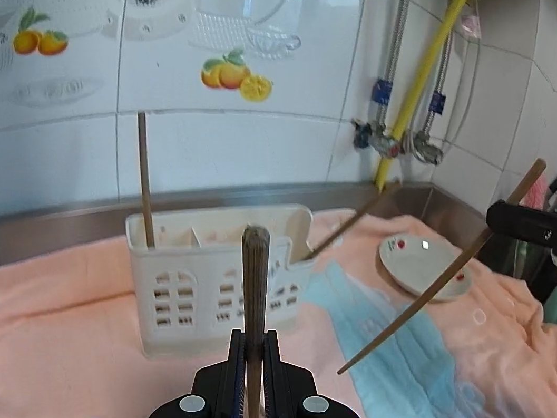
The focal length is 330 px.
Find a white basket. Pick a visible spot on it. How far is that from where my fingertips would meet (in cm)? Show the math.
Where the fingertips would meet: at (254, 342), depth: about 13.1 cm
White basket: at (188, 280), depth: about 28.6 cm
Ahead = object depth - fingertip depth = 28.6 - 13.1 = 15.5 cm
Right of the fingertips: about -5.9 cm
Down from the fingertips: about -1.5 cm
Straight-line distance = sqrt(ahead^2 + right^2 + down^2) = sqrt(15.5^2 + (-5.9)^2 + (-1.5)^2) = 16.7 cm
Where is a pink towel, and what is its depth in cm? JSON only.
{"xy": [65, 360], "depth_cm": 29.8}
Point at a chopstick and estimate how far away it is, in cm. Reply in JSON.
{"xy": [393, 187], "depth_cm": 57.1}
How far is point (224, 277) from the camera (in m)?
0.30
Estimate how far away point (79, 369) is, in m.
0.29
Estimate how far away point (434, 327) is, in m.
0.43
